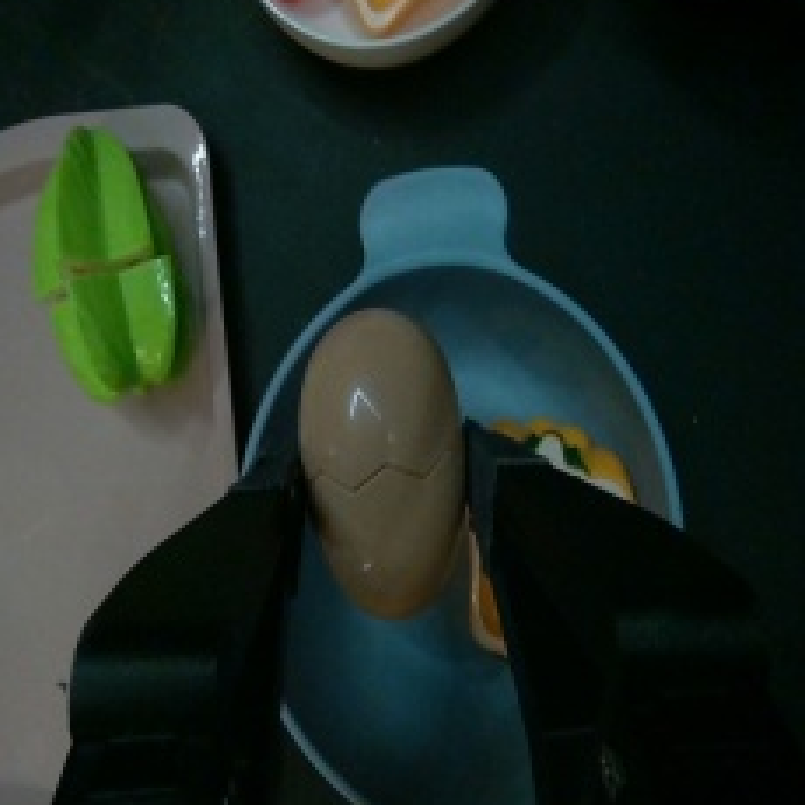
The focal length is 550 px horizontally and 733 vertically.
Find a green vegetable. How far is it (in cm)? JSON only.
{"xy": [117, 257], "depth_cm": 18.2}
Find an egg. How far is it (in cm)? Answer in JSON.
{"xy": [376, 467], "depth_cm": 11.5}
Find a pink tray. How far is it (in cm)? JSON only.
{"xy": [50, 474], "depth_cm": 22.6}
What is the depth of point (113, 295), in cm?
18.0
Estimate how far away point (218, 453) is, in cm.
20.5
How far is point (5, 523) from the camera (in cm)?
23.0
